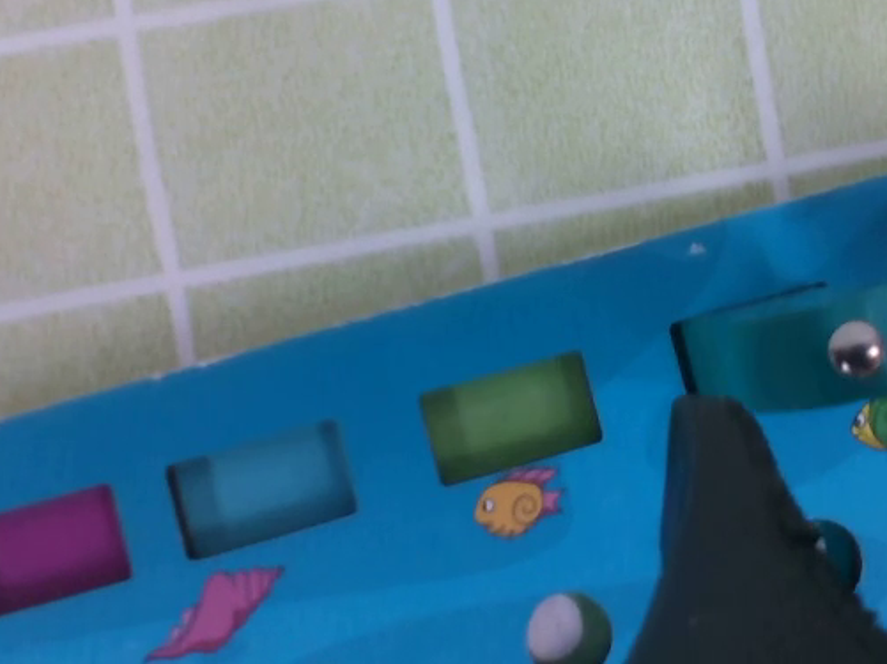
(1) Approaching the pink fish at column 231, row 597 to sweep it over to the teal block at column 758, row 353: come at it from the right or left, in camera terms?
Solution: left
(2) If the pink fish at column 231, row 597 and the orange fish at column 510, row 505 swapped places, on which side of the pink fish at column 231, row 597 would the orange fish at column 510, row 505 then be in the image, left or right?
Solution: left
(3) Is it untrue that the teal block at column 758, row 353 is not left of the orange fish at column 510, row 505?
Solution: no
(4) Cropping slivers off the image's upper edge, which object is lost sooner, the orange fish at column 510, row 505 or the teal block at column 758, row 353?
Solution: the teal block
